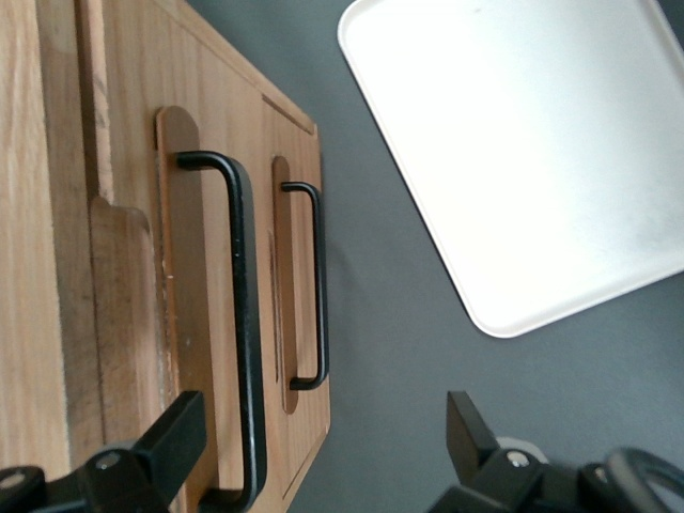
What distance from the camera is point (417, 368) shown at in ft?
1.462

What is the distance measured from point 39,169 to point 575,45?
440 mm

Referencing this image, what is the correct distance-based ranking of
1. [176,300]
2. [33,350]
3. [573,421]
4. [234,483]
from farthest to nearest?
[573,421], [234,483], [176,300], [33,350]

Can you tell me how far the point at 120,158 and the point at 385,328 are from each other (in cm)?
34.3

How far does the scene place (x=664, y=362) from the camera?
388 mm

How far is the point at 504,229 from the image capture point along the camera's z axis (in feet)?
1.354

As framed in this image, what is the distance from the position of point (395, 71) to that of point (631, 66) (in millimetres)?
218

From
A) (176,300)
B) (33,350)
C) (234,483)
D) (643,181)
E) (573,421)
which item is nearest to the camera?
(33,350)

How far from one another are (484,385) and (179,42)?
0.402 m

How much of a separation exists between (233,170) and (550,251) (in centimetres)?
33.5

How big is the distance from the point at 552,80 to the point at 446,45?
0.108 metres

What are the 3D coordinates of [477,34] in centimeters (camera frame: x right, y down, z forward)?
(12.9, -22.1, 40.5)

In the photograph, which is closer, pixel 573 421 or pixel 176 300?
pixel 176 300

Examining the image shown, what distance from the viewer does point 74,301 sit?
13.9cm

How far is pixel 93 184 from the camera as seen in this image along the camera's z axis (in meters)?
0.149

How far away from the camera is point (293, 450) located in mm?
345

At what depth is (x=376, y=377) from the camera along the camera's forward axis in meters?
0.458

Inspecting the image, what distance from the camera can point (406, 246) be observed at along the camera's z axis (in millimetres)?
439

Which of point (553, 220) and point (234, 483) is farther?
point (553, 220)

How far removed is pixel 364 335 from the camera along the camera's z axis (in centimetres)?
45.7

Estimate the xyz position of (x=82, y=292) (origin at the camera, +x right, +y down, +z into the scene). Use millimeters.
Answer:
(-92, 12, 142)

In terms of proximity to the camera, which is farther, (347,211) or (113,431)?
(347,211)

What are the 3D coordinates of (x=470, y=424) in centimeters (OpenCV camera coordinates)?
(3.4, 4.6, 11.2)
